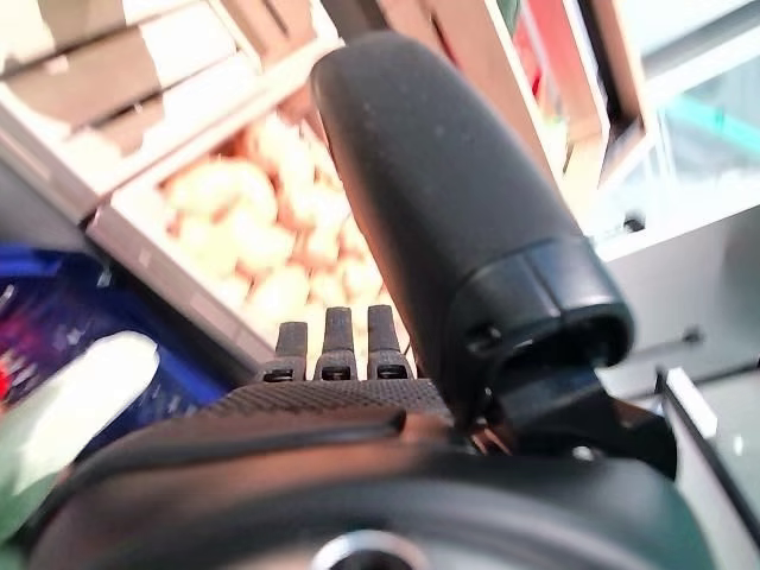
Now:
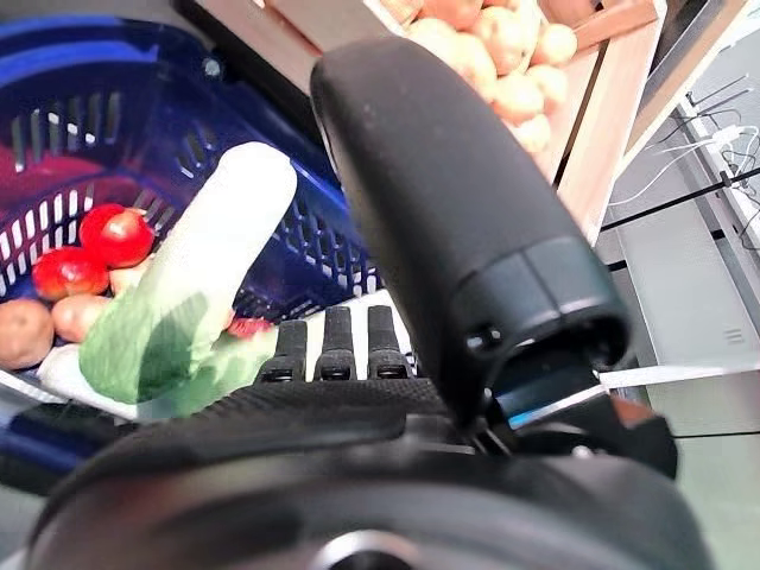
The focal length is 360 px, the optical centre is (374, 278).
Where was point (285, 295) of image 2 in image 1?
hidden
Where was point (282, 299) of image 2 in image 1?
hidden
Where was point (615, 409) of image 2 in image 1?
on the gripper
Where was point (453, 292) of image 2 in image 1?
on the gripper
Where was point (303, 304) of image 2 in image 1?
hidden
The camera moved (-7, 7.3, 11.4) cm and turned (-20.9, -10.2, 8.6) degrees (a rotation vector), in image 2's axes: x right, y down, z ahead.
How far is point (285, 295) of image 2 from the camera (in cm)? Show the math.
In image 1: hidden, so can't triangulate
Depth by eye ≈ 44.9 cm
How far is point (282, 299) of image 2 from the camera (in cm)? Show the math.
In image 1: hidden, so can't triangulate
Depth by eye ≈ 45.5 cm
